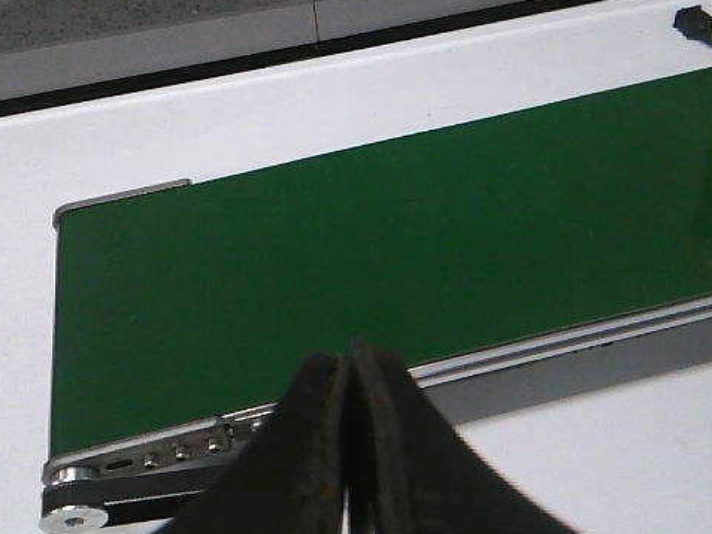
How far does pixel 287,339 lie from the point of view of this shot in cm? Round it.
35 centimetres
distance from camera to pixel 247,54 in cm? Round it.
59 centimetres
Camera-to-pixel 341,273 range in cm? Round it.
38 centimetres
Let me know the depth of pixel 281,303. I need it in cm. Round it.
37 centimetres
